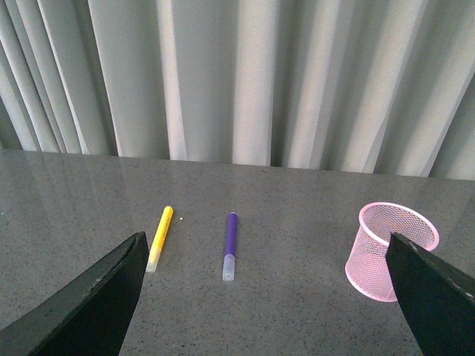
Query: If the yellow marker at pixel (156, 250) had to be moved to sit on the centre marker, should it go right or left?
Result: Right
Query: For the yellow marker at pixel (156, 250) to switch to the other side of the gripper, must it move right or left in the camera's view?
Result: Right
